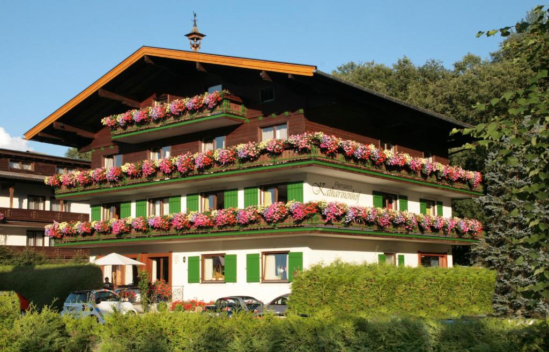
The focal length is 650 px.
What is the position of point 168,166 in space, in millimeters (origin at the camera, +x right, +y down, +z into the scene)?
(-5571, -494, 34250)

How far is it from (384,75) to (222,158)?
41.3m

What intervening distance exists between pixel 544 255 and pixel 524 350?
25944 millimetres

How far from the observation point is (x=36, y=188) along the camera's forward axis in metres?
54.4

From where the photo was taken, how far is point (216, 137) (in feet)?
115

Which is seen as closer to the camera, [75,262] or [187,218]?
[187,218]

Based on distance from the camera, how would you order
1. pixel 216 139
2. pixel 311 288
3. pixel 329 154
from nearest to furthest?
pixel 311 288 → pixel 329 154 → pixel 216 139

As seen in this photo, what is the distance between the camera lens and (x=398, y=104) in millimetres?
32938

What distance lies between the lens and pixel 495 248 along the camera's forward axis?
1522 inches

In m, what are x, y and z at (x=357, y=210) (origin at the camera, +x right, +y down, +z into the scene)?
(3.80, 1.59, 29.84)

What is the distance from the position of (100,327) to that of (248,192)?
18.3 metres

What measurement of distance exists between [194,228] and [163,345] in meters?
19.6

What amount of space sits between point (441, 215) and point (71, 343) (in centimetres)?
2848

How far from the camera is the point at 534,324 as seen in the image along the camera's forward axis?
29.8 ft

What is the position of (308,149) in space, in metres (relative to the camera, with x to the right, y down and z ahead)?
(1.47, -1.14, 28.66)

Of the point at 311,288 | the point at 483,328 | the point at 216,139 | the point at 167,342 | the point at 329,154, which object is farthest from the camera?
the point at 216,139

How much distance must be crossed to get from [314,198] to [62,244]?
1776cm

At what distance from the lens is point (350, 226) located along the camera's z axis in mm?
29719

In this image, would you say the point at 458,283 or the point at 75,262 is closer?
the point at 458,283

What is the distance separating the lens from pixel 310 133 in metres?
30.0

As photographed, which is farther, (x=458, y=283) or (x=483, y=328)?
(x=458, y=283)

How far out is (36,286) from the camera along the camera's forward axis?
118 ft

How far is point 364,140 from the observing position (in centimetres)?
3425
